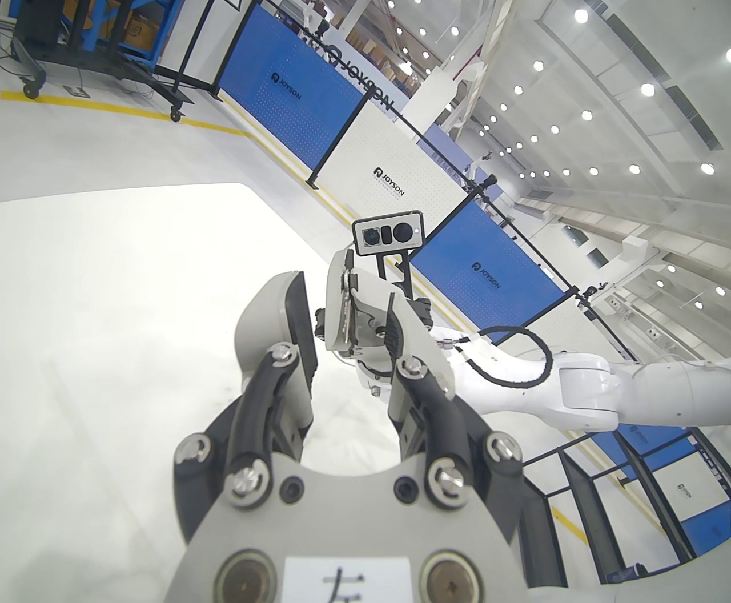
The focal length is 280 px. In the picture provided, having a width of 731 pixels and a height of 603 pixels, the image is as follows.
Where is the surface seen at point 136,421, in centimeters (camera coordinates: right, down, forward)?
(-19.5, 10.6, 23.1)

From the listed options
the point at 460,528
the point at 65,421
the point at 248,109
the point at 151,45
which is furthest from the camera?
the point at 248,109

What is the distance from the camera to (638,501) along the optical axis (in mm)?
3239

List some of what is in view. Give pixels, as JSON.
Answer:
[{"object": "key", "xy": [344, 310]}]

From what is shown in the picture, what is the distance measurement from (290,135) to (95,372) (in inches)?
130.74

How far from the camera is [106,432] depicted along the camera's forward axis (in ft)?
0.697

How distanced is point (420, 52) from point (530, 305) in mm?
5904

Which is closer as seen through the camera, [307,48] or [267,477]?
[267,477]

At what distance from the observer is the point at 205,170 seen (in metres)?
1.886

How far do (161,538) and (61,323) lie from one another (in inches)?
8.18

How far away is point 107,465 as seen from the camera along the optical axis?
0.200 m

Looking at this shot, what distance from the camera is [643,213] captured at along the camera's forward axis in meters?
4.706

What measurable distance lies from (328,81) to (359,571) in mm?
3418

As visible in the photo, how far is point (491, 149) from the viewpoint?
20.896 ft

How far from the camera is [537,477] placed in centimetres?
210.6

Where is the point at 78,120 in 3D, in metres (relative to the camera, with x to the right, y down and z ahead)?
(-1.547, -1.007, 1.367)

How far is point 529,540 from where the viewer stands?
150.5 centimetres

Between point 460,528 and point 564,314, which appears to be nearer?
point 460,528
